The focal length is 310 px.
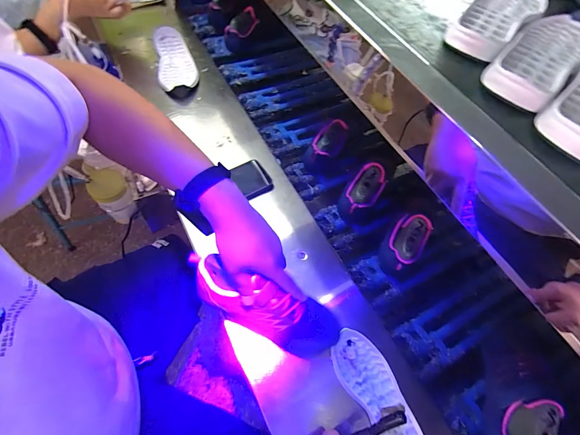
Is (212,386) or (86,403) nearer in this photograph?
(86,403)

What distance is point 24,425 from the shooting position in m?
0.285

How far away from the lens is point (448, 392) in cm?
54.0

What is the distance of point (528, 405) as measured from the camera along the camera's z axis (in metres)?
0.461

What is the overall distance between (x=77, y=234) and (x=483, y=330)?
1.551 meters

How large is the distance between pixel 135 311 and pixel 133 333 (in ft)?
0.151

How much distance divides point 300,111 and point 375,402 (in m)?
0.732

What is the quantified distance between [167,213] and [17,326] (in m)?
0.569

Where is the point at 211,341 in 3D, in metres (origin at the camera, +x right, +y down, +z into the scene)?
(-0.305, 0.486, 1.213)

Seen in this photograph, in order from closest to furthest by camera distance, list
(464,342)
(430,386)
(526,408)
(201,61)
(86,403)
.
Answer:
(86,403) < (526,408) < (430,386) < (464,342) < (201,61)

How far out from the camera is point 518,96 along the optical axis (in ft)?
1.128

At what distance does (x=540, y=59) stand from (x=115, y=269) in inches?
33.13

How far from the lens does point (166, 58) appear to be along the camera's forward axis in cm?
88.6

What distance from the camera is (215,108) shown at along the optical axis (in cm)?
81.1

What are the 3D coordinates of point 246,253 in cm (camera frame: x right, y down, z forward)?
(-5.6, 4.7, 40.0)

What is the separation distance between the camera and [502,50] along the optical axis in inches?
14.85

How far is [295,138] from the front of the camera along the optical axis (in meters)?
0.828

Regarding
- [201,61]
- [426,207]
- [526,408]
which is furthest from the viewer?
[201,61]

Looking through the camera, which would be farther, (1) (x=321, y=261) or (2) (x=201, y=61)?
(2) (x=201, y=61)

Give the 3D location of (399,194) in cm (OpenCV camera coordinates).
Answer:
(26.3, -5.5, 74.3)

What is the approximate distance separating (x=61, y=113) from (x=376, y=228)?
0.593m

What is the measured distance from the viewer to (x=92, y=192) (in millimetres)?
666

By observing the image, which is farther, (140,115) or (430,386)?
(430,386)
